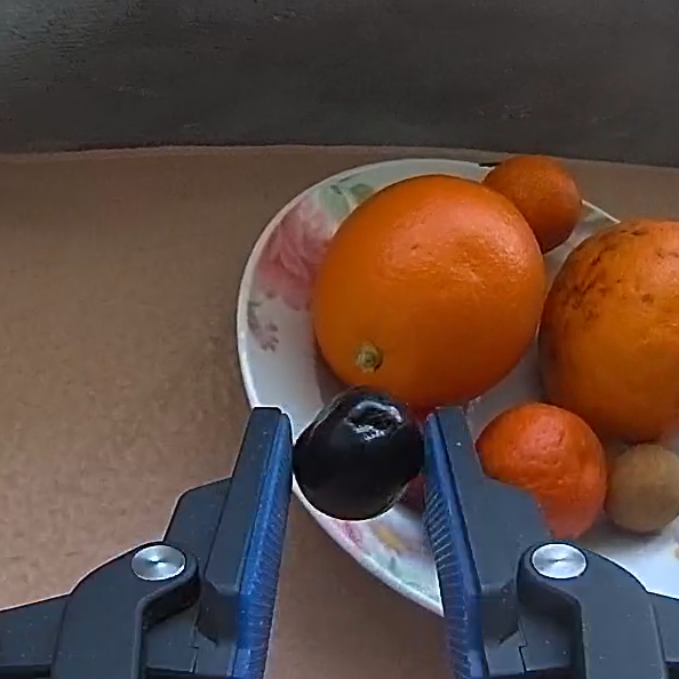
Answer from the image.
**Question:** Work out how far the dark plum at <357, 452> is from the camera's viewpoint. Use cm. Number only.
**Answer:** 11.1

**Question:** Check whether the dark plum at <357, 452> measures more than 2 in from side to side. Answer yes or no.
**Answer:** No.

